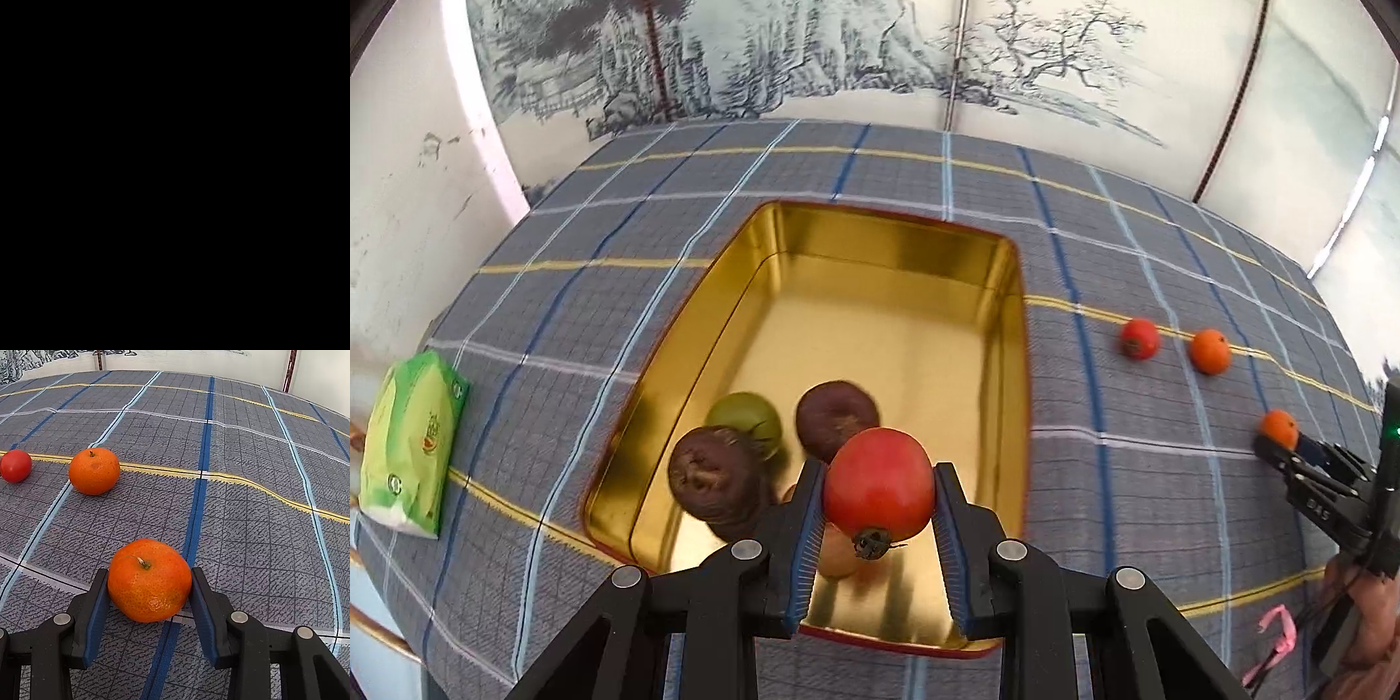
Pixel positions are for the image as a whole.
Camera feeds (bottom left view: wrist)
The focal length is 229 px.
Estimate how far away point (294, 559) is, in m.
0.129
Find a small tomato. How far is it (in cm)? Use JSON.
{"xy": [15, 466], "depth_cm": 17.2}
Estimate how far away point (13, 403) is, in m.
0.341
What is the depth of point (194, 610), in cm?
9.6
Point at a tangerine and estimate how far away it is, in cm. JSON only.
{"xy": [150, 580], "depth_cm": 9.5}
